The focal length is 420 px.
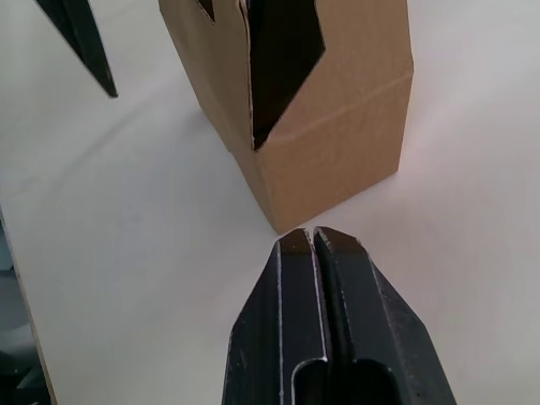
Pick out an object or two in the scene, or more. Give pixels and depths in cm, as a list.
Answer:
- box [338, 116]: 15.6 cm

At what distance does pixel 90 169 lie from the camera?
24.0 centimetres

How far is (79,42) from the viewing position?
13.6cm

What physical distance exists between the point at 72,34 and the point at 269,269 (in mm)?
107

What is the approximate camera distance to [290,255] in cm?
7.8

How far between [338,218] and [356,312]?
131 millimetres

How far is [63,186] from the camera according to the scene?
0.236 meters

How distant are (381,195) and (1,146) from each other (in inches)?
9.14

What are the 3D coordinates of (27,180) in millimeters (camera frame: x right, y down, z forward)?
(-139, -12, 244)

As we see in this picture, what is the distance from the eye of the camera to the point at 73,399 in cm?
16.7

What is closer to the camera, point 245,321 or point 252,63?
point 245,321

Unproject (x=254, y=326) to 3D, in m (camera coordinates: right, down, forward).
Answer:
(-0.002, 0.020, 0.066)

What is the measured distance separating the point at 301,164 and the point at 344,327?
0.355ft

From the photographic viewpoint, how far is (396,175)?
0.200m

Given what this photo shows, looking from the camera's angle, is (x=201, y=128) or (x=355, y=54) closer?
(x=355, y=54)

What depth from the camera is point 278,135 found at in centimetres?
14.9

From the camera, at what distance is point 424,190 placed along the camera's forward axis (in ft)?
0.628
